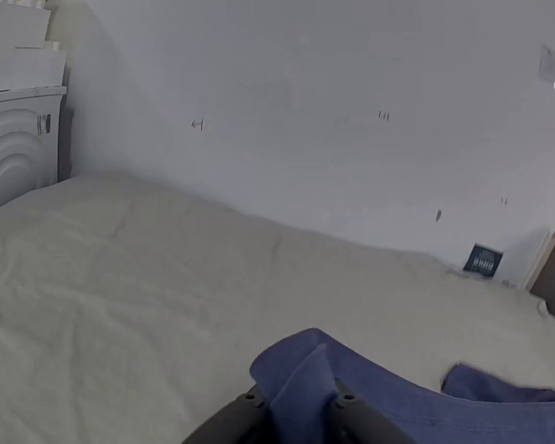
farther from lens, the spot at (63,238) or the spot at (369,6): The spot at (369,6).
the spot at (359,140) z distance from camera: 102 cm.
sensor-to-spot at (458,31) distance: 82 cm.
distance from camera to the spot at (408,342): 57 cm.
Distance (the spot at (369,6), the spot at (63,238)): 118 cm.
